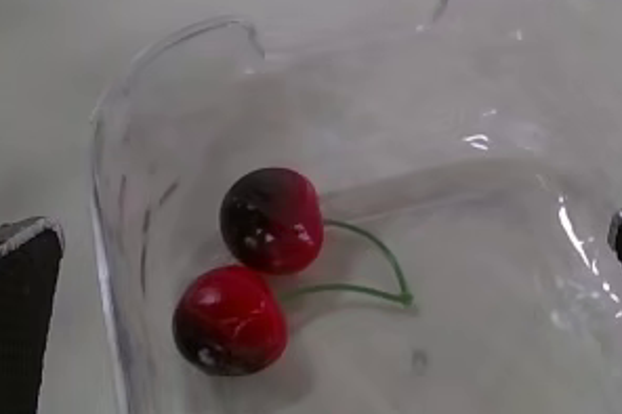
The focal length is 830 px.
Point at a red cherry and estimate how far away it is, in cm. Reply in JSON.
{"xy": [230, 326], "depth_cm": 22.2}
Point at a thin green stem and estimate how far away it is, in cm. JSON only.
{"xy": [341, 225], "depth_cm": 25.3}
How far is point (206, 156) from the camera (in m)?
0.278
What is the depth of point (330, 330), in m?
0.241
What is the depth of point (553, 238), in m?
0.249
